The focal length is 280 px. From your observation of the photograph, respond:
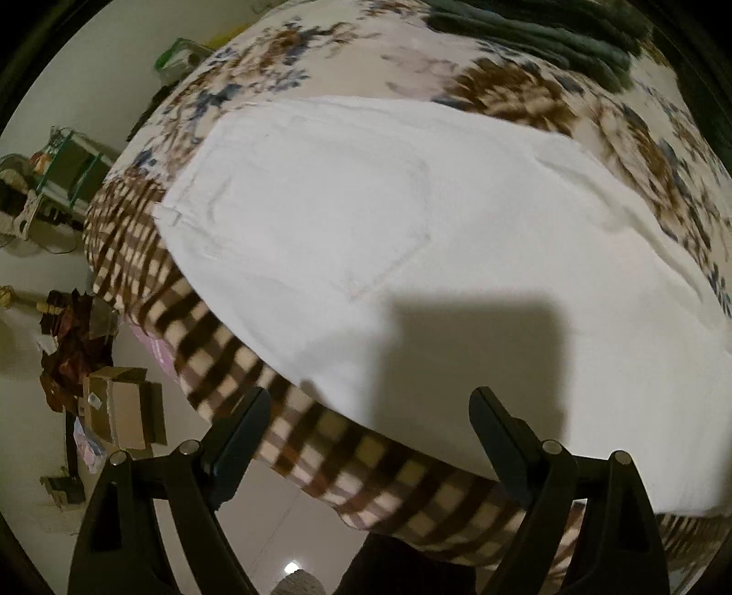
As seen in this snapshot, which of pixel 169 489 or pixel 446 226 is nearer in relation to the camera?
pixel 169 489

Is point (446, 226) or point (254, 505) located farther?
point (254, 505)

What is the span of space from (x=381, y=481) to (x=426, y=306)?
0.372 ft

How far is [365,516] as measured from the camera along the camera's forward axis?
0.519 ft

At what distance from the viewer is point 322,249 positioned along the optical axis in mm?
176

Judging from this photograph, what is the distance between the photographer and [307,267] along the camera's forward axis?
0.173 meters

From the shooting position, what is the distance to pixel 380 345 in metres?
0.162

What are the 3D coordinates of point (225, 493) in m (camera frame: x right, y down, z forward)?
(-0.043, 0.055, 0.062)

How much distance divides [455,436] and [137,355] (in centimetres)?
129.4

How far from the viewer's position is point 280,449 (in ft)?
0.571

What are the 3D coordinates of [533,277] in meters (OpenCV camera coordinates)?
(0.103, -0.020, 0.154)

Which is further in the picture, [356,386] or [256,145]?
[256,145]

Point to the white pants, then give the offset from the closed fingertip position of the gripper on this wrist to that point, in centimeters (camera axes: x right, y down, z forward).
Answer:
(412,256), offset (2.7, -6.8, 4.2)

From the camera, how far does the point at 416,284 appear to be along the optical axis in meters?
0.167

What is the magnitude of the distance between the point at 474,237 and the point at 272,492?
0.834 metres

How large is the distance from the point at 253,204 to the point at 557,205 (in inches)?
9.03

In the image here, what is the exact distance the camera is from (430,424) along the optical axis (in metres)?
0.149

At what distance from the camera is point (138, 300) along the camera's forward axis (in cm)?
23.4

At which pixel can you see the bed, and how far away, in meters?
(320,440), 0.163 meters
